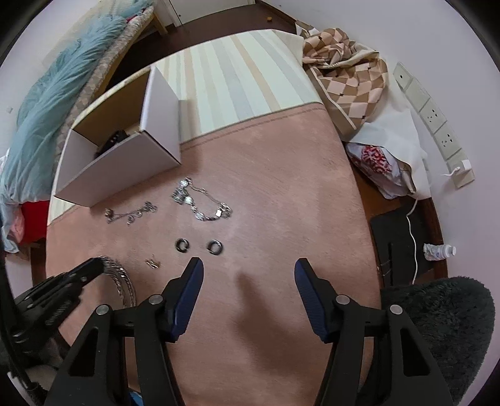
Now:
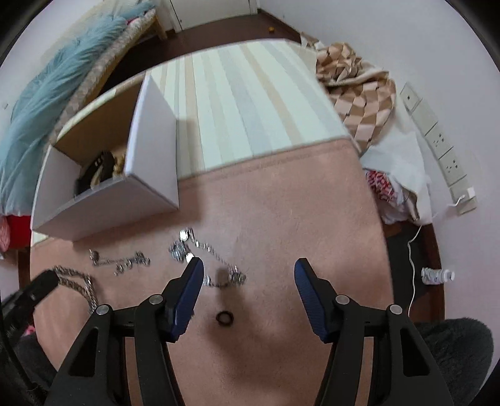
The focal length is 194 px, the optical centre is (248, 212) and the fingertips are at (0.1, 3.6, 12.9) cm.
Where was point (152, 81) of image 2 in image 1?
[158, 71]
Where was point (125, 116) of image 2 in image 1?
[135, 105]
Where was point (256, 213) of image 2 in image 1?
[241, 162]
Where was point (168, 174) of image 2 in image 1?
[172, 138]
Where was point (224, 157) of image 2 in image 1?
[217, 125]
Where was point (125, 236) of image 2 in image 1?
[136, 192]
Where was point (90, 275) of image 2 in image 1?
[105, 230]
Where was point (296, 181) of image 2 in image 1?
[274, 137]
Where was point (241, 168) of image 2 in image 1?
[229, 129]
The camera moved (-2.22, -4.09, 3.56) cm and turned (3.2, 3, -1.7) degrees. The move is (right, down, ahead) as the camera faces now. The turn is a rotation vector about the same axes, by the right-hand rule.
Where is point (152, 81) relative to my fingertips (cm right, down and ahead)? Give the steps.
Match in image 1: (158, 71)
Lens distortion: too large to triangulate
Estimated depth ≈ 13.5 cm
Right of the camera ≈ -9.1 cm
Down from the camera ≈ -12.3 cm
From the fingertips = (right, down, depth) − fingertips = (-9.1, -12.3, 13.5) − (0.1, 3.6, 12.9) = (-9.2, -15.9, 0.6) cm
Would the fingertips close on that exact spot? no
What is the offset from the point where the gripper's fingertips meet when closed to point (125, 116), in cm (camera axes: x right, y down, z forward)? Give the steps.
Match in image 1: (135, 105)
Lens distortion: too large to triangulate
Estimated depth ≈ 16.7 cm
Right of the camera ≈ -14.0 cm
Down from the camera ≈ -10.8 cm
From the fingertips = (right, down, depth) − fingertips = (-14.0, -10.8, 16.7) − (0.1, 3.6, 12.9) = (-14.1, -14.4, 3.8) cm
Would the fingertips close on that exact spot? no
